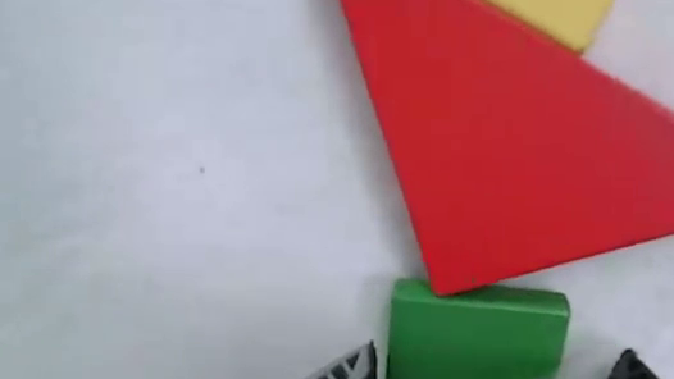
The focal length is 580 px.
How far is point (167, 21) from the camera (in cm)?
9.9
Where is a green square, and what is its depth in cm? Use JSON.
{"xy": [473, 362], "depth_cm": 11.9}
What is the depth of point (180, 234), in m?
0.116
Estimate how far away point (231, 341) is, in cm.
12.5
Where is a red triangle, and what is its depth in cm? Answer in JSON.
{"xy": [538, 135], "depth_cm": 9.9}
